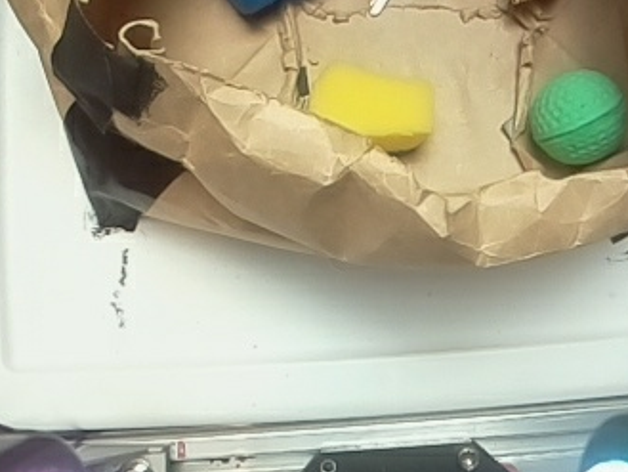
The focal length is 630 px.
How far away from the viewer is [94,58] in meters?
0.202

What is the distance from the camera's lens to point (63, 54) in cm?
20.7

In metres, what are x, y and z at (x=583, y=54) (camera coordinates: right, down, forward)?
(0.134, -0.091, 0.310)

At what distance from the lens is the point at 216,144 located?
7.91 inches

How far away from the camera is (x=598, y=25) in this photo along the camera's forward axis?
30.7 centimetres

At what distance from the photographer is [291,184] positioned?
0.198m

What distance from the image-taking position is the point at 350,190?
0.644 feet

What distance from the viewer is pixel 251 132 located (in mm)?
195

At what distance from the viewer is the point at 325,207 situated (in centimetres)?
20.4

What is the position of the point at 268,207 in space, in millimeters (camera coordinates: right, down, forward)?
(-15, -10, 213)

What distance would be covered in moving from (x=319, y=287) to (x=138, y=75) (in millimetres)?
158

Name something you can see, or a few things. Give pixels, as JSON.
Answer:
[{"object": "crumpled paper wall", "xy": [310, 193]}, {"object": "yellow sponge", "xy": [376, 106]}]
